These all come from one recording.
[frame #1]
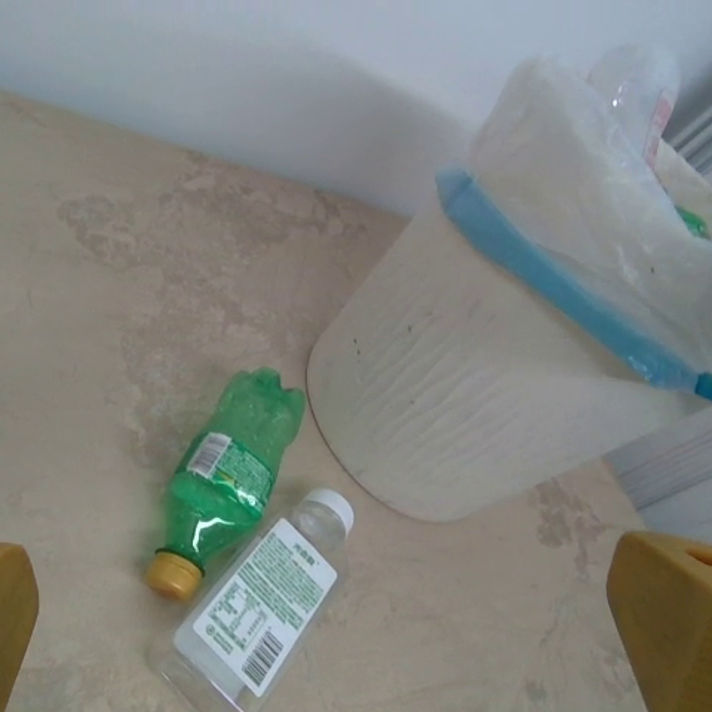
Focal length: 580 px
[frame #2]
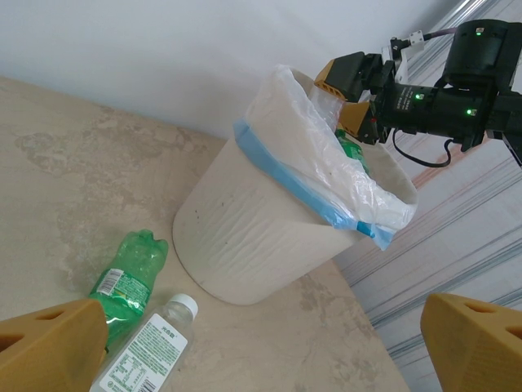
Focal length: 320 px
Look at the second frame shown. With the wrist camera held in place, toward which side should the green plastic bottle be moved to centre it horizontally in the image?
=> right
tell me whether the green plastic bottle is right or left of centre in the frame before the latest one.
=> left
